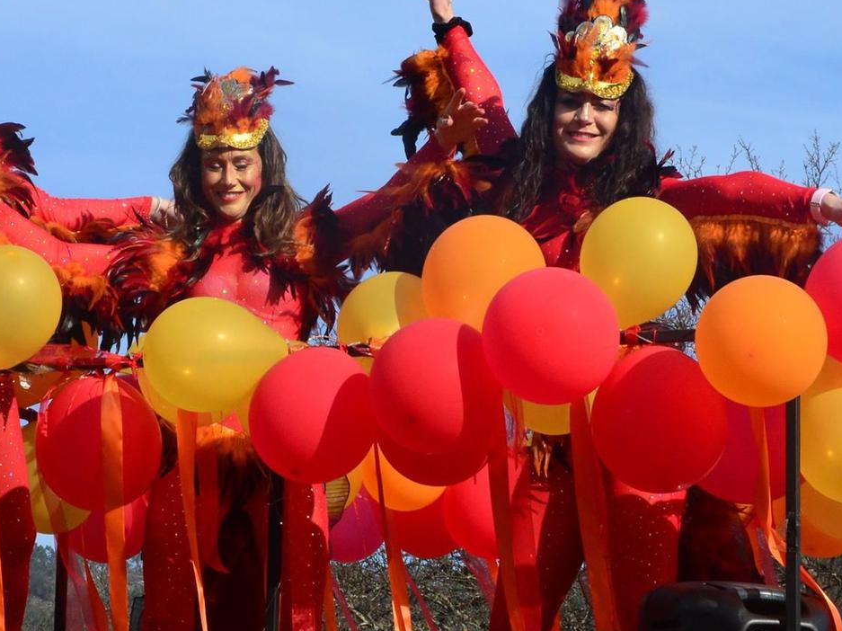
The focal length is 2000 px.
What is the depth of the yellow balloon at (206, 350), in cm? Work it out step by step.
Opposite edges: (247, 309), (165, 402)
Physical size ≈ 28.0 cm
Size in the image = sqrt((247 - 165)^2 + (402 - 309)^2) = 124 px
Depth = focal length * physical size / size in the image = 2000 * 28.0 / 124 = 451.6 cm
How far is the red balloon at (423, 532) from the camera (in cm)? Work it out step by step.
Opposite edges: (392, 537), (446, 525)
Physical size ≈ 14.5 cm
Size in the image = sqrt((446 - 392)^2 + (537 - 525)^2) = 55 px
Depth = focal length * physical size / size in the image = 2000 * 14.5 / 55 = 527.3 cm
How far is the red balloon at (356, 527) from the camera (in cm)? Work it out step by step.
Opposite edges: (359, 492), (359, 560)
Physical size ≈ 19.1 cm
Size in the image = 560 - 492 = 68 px
Depth = focal length * physical size / size in the image = 2000 * 19.1 / 68 = 561.8 cm
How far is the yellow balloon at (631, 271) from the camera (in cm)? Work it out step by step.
Opposite edges: (606, 208), (675, 304)
Physical size ≈ 25.5 cm
Size in the image = sqrt((675 - 606)^2 + (304 - 208)^2) = 118 px
Depth = focal length * physical size / size in the image = 2000 * 25.5 / 118 = 432.2 cm
